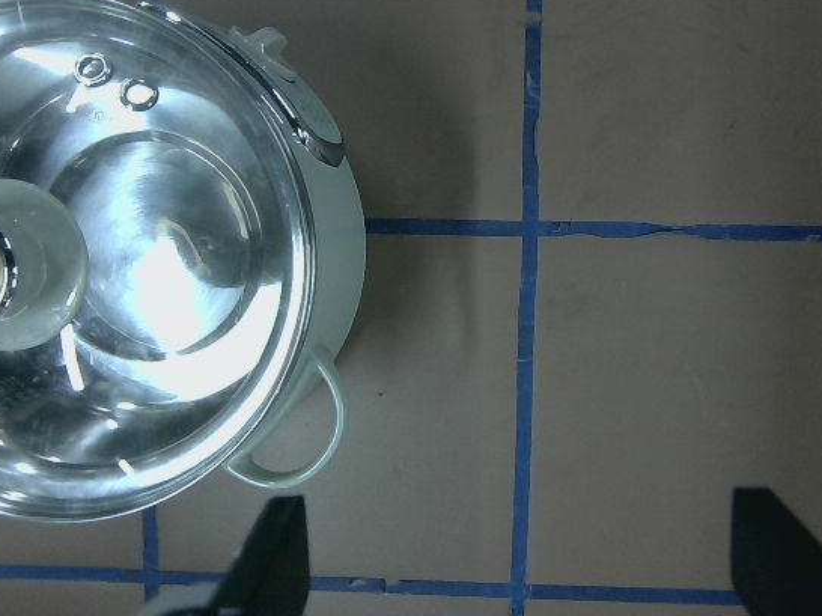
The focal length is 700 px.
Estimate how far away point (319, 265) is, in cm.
32.9
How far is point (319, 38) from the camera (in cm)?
43.9
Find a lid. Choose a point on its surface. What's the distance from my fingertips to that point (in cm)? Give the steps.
Where the fingertips would meet: pixel (513, 506), depth ≈ 16.0 cm
Lid: pixel (113, 107), depth ≈ 35.4 cm
Ahead = object depth - fingertip depth = 35.4 - 16.0 = 19.4 cm
Right of the fingertips ≈ -18.8 cm
Down from the fingertips ≈ -13.2 cm
Total distance = √(ahead² + right² + down²) = √(19.4² + (-18.8)² + (-13.2)²) = 30.1 cm
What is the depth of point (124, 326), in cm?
38.6
